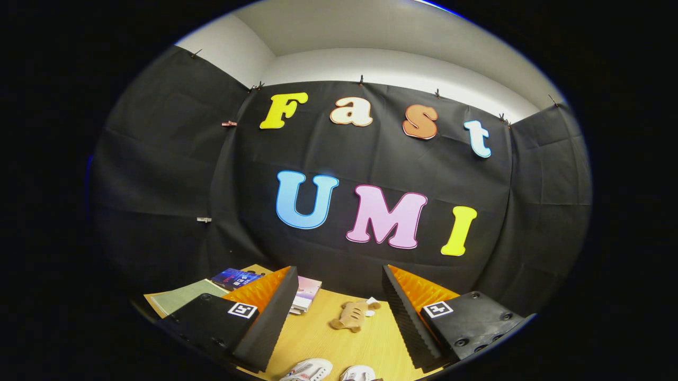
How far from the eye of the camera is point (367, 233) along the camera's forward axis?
81.2 centimetres

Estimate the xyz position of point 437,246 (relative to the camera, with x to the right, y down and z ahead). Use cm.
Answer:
(47.3, 28.4, 74.6)

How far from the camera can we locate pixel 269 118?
3.137ft

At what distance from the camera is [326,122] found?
882 millimetres

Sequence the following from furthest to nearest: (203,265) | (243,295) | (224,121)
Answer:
1. (224,121)
2. (203,265)
3. (243,295)

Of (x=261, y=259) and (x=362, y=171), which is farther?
(x=261, y=259)

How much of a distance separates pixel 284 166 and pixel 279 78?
3.104 ft

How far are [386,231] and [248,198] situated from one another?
0.816 meters

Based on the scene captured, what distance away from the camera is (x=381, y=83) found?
34.14 inches

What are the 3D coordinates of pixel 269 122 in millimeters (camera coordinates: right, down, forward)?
(-472, -555, 954)

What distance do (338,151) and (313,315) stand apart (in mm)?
872

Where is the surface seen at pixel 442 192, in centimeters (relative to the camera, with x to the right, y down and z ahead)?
(48.7, -2.6, 75.9)

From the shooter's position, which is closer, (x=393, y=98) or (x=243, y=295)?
(x=243, y=295)

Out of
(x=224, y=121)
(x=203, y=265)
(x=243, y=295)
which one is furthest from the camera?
(x=224, y=121)

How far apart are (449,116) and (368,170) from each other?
2.077 ft

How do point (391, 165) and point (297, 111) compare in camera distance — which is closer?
point (391, 165)

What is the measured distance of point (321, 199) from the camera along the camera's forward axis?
0.860 m

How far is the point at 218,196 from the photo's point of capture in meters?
0.937

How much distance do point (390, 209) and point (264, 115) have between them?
104.9 centimetres

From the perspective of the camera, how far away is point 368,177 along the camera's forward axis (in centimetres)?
82.7

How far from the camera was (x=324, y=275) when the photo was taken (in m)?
0.839

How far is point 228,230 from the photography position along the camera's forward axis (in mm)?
939

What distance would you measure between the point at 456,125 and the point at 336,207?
86.4cm
